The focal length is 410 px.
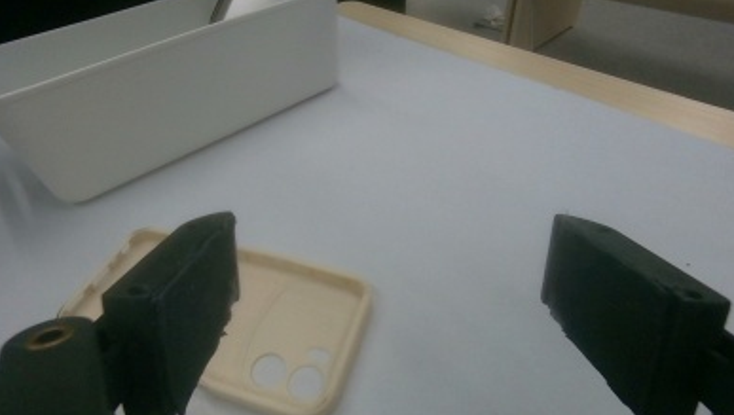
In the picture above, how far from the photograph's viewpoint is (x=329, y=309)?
0.725 feet

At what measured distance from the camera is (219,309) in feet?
0.274

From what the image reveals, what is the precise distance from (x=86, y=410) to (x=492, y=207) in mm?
252

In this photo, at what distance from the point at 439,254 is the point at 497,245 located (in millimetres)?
36

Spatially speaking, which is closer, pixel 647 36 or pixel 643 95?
pixel 643 95

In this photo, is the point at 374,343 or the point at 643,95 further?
the point at 643,95

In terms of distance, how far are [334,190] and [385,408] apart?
15.1 centimetres

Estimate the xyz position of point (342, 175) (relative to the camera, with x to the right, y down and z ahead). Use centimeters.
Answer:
(-1.8, -2.4, 30.1)

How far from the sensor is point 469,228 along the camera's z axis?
258 millimetres

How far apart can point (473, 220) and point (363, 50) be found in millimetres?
267

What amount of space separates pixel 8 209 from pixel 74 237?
0.074 m

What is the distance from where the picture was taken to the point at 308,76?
362 millimetres

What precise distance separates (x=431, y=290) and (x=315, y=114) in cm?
20.2

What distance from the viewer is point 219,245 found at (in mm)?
83

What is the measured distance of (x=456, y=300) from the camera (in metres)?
0.222

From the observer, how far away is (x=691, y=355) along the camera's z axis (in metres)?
0.065

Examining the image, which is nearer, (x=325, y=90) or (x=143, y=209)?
(x=143, y=209)

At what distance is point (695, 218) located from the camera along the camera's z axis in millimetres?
247

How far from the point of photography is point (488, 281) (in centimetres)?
22.9

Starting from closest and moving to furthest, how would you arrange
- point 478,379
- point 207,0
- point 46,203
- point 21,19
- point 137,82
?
point 478,379 → point 137,82 → point 46,203 → point 207,0 → point 21,19

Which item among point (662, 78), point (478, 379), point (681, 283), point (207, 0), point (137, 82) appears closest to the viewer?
point (681, 283)

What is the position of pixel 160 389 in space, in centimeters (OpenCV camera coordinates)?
(-3.3, 2.9, 6.3)

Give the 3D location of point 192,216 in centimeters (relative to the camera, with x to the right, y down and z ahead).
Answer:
(-12.0, 0.7, 27.9)
